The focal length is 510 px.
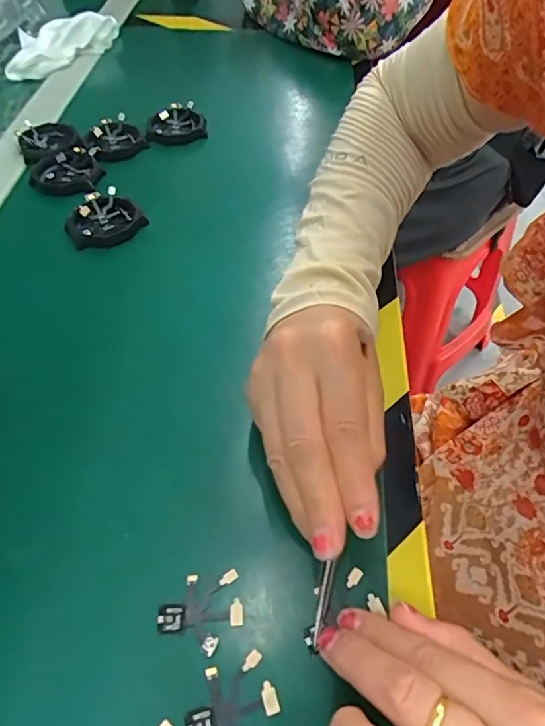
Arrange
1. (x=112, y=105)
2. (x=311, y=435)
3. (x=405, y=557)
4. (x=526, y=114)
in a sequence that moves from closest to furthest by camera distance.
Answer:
(x=311, y=435) → (x=405, y=557) → (x=526, y=114) → (x=112, y=105)

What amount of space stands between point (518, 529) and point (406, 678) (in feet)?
0.62

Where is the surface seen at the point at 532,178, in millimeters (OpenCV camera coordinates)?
(400, -285, 783)

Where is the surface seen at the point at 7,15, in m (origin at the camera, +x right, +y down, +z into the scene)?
(-0.281, -0.369, 0.540)

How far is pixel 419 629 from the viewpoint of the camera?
0.19m

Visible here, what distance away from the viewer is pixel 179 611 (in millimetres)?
215

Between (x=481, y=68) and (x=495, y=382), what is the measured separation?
228 millimetres

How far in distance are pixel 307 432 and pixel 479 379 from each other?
0.825ft

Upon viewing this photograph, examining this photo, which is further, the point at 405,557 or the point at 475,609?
the point at 475,609

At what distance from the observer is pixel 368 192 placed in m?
0.32

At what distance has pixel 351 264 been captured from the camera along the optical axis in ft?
0.92

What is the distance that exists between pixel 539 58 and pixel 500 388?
0.24 m

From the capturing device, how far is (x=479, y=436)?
387 millimetres

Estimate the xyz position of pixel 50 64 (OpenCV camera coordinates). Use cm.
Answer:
(-22.8, -30.6, 52.1)

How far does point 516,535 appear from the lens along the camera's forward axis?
0.32 meters

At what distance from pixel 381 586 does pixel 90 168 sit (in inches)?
14.67

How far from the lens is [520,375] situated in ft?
1.30

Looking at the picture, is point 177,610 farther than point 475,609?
No

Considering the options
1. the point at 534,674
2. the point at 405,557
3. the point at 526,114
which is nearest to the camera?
the point at 405,557

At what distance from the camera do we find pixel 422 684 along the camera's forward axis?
6.48 inches

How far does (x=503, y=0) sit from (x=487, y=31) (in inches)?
0.59

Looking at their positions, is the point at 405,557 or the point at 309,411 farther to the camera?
the point at 405,557

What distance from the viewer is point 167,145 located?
443 mm
